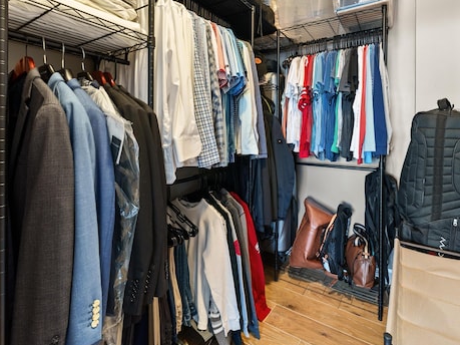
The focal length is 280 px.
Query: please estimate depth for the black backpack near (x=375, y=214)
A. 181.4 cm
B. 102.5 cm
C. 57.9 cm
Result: A
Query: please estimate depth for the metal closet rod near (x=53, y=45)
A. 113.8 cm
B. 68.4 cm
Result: A
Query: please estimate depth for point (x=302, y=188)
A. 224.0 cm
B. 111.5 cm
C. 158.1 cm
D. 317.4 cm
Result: A
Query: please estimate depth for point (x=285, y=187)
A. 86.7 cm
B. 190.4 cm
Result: B
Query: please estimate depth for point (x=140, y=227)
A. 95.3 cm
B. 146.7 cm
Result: A
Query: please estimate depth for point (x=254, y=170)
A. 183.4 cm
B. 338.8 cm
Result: A
